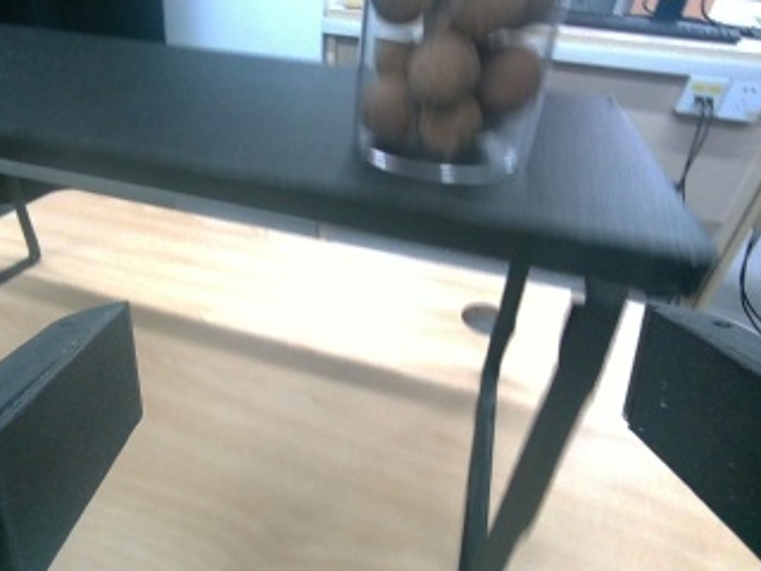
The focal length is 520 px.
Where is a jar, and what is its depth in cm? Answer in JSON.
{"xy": [455, 53], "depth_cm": 16.6}
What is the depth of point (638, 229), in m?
0.156
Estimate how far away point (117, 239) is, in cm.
56.0
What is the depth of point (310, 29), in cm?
153.2
